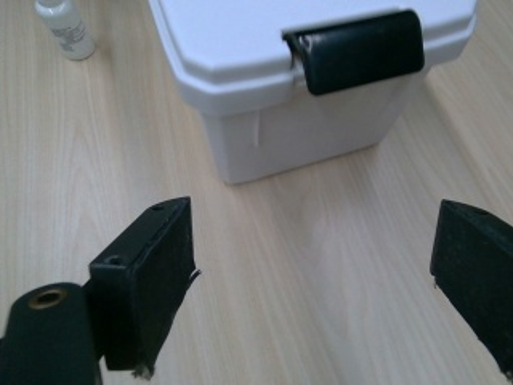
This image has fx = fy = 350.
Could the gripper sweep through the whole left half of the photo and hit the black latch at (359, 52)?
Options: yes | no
no
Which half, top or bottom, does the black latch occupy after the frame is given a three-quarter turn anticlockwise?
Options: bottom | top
bottom
